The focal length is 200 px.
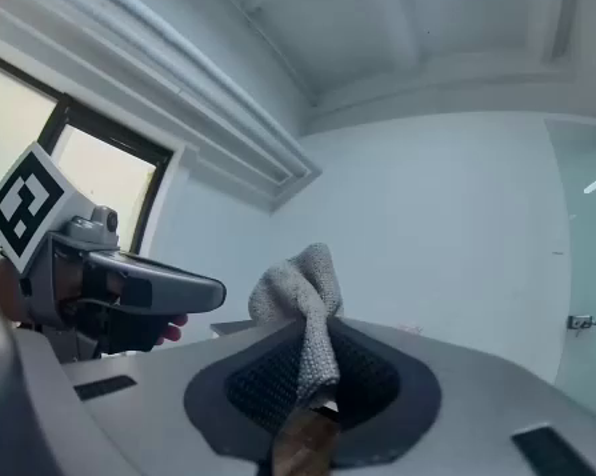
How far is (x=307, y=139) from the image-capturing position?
2.21m

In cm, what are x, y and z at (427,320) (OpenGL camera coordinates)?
(82.8, -55.9, -114.0)

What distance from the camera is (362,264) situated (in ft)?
4.91

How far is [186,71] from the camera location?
0.93 m

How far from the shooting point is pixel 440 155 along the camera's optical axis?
51.01 inches

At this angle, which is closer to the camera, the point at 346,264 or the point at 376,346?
the point at 376,346

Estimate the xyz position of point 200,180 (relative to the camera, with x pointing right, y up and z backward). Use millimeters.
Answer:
(-813, 460, -1564)

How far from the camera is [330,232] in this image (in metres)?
1.72

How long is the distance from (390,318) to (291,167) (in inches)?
61.84

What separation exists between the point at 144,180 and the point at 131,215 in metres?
0.30

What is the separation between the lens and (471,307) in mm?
997

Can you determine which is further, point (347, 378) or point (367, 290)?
point (367, 290)

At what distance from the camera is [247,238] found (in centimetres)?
196.3

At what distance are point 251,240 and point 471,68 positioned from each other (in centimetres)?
305.2

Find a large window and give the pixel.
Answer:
(86, 174)

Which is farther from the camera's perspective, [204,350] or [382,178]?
[382,178]

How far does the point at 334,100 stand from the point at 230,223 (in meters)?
2.08

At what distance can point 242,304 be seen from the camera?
1.90 meters
